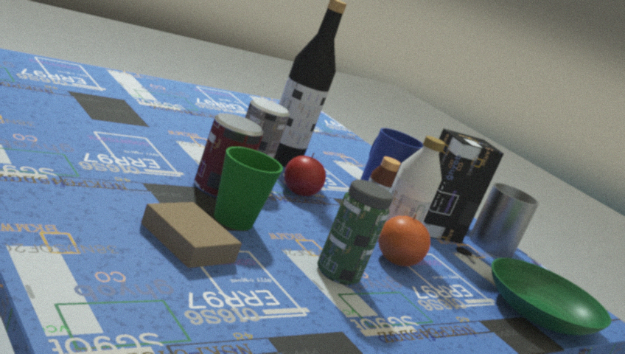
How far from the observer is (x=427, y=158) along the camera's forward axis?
3.458ft

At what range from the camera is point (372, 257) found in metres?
1.03

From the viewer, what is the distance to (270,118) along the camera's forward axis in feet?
3.61

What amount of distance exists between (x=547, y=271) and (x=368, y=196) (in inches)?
16.37

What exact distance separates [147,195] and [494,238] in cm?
60.7

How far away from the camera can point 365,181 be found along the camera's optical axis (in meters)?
0.91

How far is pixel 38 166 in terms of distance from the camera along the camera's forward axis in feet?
3.00

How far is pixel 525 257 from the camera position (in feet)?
4.18

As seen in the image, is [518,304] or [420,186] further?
[420,186]

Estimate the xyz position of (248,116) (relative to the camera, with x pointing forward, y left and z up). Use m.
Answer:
(1.116, 0.101, 0.095)

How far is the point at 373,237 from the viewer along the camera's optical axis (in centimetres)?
88.9

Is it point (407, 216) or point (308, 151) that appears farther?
point (308, 151)

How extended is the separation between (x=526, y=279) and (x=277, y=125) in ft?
1.51

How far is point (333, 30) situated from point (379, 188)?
1.340 ft

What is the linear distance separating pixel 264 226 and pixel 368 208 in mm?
186

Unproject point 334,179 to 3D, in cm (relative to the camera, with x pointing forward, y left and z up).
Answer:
(130.4, -4.1, -0.5)

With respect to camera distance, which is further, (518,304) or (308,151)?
(308,151)

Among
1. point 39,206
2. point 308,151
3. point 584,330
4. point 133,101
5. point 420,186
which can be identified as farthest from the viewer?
point 308,151

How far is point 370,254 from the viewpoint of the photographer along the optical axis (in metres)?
0.90

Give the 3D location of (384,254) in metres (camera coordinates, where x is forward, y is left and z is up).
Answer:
(1.022, -0.104, -0.112)

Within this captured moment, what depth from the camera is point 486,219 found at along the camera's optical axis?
1.23m

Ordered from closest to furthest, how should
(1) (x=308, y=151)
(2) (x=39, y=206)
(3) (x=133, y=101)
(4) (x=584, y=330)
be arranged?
(2) (x=39, y=206) → (4) (x=584, y=330) → (3) (x=133, y=101) → (1) (x=308, y=151)

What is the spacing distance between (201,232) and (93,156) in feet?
0.86
